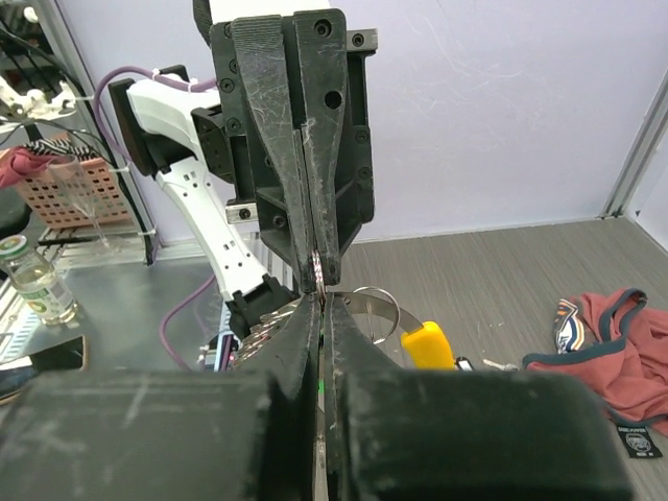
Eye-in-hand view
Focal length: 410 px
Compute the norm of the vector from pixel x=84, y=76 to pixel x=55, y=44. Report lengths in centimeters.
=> Approx. 5.2cm
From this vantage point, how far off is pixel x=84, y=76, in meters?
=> Approx. 0.640m
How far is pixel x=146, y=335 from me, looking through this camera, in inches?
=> Approx. 27.7in
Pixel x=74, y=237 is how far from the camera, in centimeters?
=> Approx. 92.6cm
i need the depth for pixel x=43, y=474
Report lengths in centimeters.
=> Approx. 3.0cm
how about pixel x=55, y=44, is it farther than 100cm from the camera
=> No
